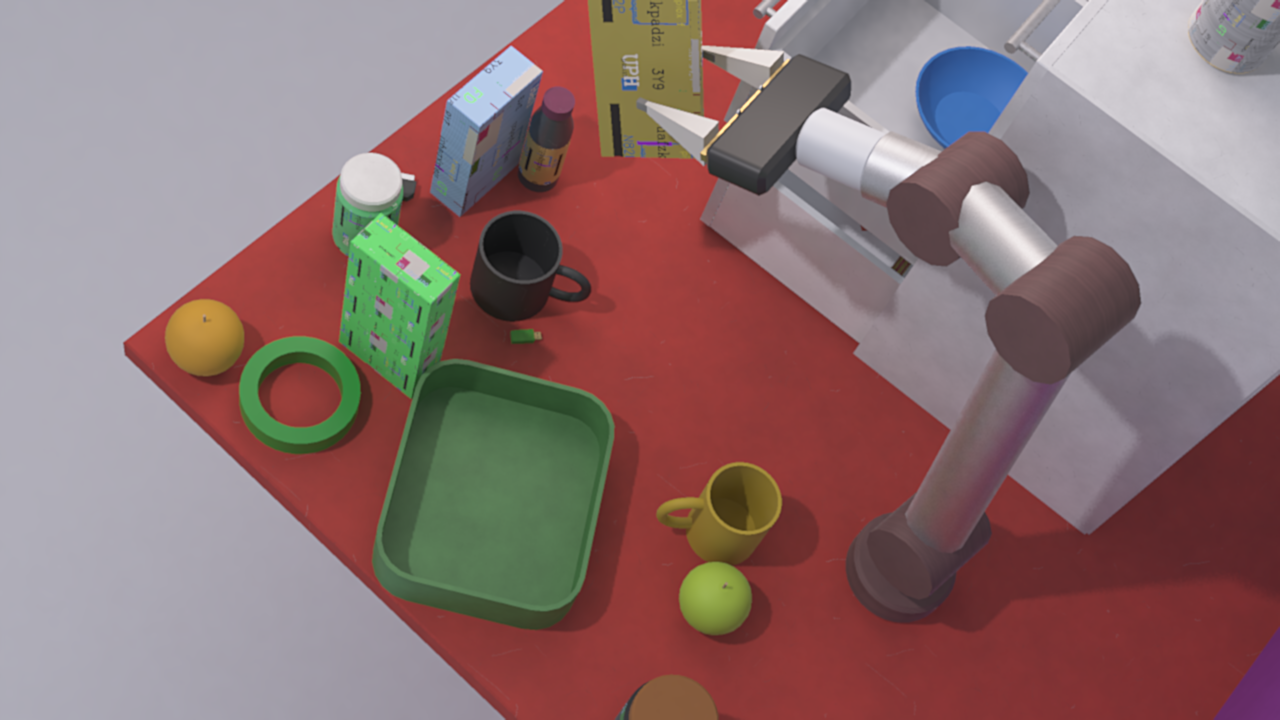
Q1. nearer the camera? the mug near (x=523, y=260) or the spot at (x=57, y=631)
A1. The mug near (x=523, y=260)

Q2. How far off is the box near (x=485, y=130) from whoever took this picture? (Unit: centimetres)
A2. 162 centimetres

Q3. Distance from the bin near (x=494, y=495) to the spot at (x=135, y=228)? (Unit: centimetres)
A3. 111 centimetres

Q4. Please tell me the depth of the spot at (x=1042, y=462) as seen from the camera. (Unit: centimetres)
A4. 169 centimetres

